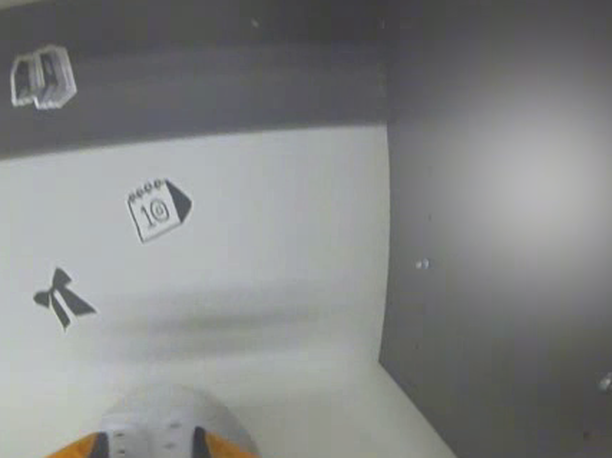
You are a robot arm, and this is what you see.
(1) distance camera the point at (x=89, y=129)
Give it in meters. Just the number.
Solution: 0.258
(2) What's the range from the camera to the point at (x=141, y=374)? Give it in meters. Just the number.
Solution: 0.305
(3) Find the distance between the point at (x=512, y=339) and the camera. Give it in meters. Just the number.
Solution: 0.204
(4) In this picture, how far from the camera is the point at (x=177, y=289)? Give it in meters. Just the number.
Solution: 0.298
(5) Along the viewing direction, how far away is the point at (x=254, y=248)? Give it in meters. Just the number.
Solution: 0.308
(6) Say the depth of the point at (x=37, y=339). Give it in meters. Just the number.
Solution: 0.276
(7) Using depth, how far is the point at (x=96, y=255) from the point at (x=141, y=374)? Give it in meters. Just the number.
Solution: 0.108
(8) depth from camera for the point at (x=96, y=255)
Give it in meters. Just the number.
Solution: 0.276
